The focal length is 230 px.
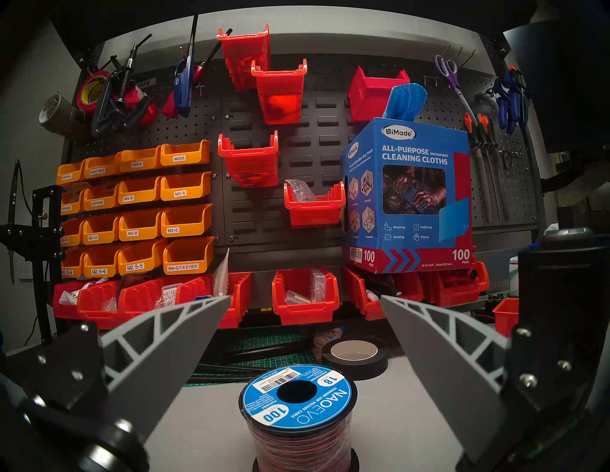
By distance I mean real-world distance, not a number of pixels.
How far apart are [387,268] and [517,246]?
555 millimetres

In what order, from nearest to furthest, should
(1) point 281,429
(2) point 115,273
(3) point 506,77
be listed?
(1) point 281,429, (2) point 115,273, (3) point 506,77

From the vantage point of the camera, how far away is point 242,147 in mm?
547

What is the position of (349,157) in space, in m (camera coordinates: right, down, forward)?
(0.089, -0.155, 0.445)

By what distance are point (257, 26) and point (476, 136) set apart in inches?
30.34

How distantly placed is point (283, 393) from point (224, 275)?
25.7cm

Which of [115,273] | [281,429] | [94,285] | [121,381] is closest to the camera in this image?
[121,381]

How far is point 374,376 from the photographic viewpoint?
335mm

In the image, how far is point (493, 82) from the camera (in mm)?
607

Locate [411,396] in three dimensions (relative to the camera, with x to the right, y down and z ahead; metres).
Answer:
(0.140, 0.210, 0.274)

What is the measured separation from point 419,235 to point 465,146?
181 mm

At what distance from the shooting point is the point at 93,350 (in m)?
0.046

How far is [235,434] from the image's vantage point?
9.01 inches

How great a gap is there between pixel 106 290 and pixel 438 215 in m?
0.621

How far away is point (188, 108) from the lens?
44.4 centimetres

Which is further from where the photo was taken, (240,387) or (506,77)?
(506,77)

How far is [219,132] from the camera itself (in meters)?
0.546

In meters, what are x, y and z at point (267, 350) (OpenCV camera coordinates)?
(-0.068, 0.214, 0.425)

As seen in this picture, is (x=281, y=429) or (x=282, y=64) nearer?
(x=281, y=429)

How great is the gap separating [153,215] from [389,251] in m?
0.495

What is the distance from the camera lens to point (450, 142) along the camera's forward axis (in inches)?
13.92

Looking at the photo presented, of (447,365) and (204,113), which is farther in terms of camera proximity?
(204,113)

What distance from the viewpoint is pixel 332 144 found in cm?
55.9
